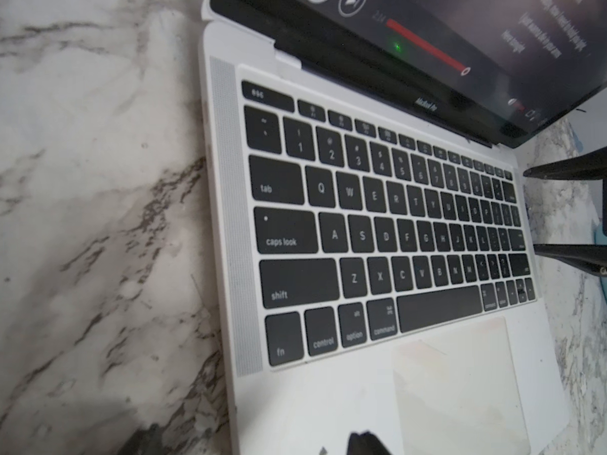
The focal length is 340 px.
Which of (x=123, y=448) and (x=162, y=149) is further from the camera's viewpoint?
(x=162, y=149)

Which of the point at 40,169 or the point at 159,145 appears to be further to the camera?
the point at 159,145

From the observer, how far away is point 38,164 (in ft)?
0.282

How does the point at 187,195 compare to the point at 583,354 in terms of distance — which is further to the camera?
the point at 583,354

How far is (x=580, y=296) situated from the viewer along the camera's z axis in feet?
1.446

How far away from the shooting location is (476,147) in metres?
0.283

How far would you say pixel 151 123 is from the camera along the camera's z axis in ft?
0.365

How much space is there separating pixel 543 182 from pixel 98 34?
1.495 feet

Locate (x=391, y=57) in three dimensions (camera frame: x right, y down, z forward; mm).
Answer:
(38, -72, 170)

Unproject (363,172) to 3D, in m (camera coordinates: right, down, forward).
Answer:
(0.028, -0.025, 0.177)

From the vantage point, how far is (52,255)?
8.4cm

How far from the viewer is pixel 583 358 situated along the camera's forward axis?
1.319 feet

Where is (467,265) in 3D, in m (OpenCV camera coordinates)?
(0.103, 0.025, 0.239)

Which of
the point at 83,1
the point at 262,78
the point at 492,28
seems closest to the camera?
the point at 83,1

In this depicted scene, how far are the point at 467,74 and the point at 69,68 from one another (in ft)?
0.619

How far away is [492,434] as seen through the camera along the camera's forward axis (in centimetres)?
22.5

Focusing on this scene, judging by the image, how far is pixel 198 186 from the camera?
0.389 ft

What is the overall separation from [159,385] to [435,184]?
193 millimetres

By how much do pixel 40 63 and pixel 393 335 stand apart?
0.170 m

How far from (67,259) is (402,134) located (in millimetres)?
182

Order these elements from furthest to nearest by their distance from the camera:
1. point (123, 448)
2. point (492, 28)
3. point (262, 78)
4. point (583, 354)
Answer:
1. point (583, 354)
2. point (492, 28)
3. point (262, 78)
4. point (123, 448)

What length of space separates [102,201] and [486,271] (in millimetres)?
248

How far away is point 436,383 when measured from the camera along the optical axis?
0.190 m
